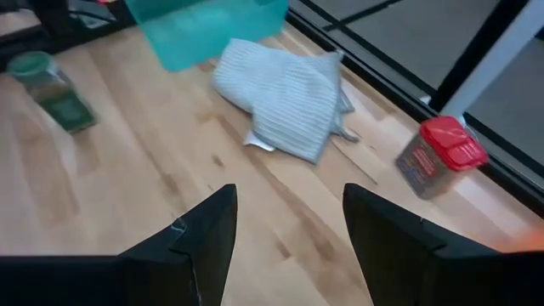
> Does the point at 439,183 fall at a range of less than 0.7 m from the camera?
Yes
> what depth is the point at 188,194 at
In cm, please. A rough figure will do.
35 cm
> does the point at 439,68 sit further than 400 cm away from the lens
No
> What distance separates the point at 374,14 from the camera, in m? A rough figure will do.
2.13 m
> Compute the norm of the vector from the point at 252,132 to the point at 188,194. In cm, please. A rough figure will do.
12 cm
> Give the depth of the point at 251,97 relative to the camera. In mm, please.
398 mm
